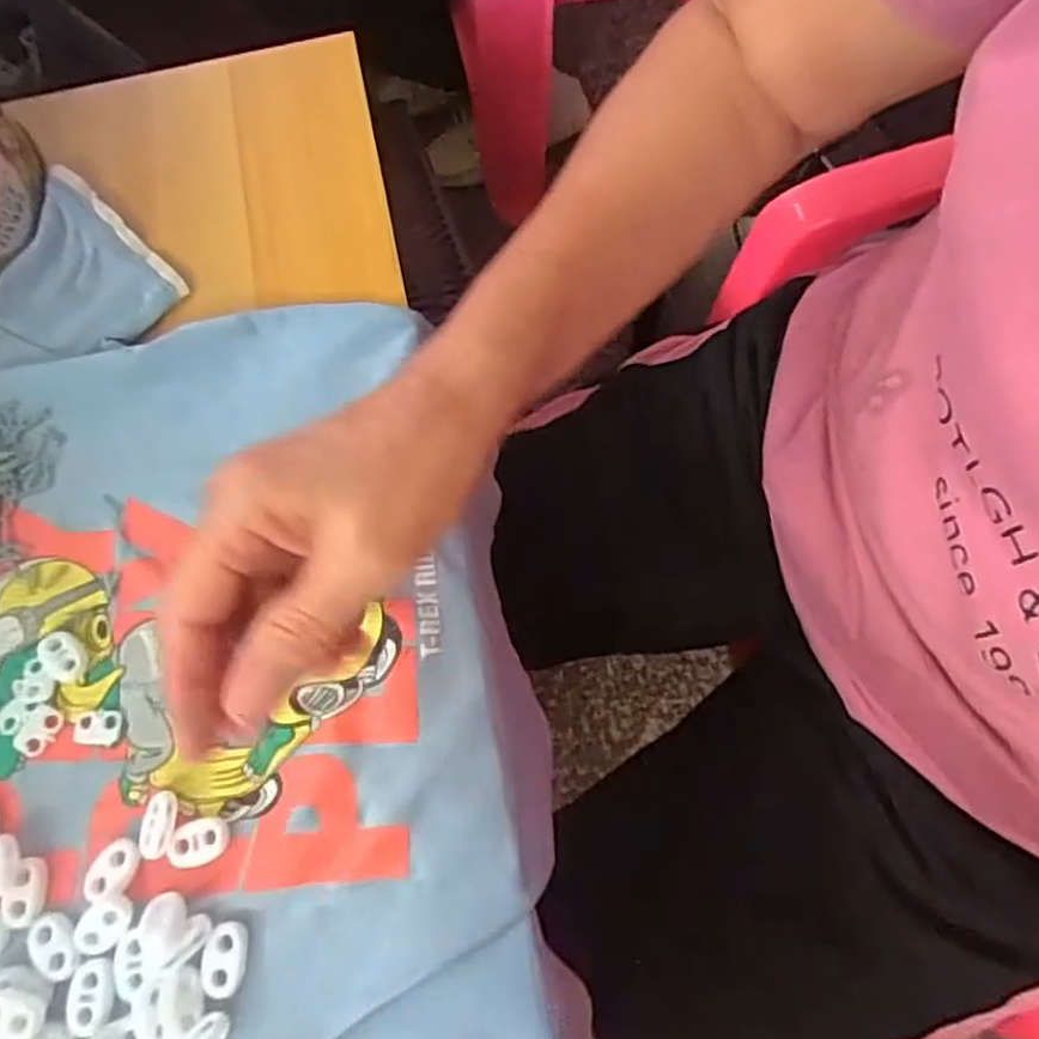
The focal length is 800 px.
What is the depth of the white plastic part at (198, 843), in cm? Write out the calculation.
Edges: (168, 843), (229, 842)
Actual span ~ 2.3 cm
Apparent span = sqrt((229 - 168)**2 + (843 - 842)**2) = 61 px
Distance = focal length * actual span / apparent span = 800 * 2.3 / 61 = 30.2 cm
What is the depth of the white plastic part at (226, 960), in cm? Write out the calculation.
Edges: (227, 920), (219, 1001)
Actual span ~ 2.9 cm
Apparent span = sqrt((227 - 219)**2 + (1001 - 920)**2) = 81 px
Distance = focal length * actual span / apparent span = 800 * 2.9 / 81 = 28.6 cm
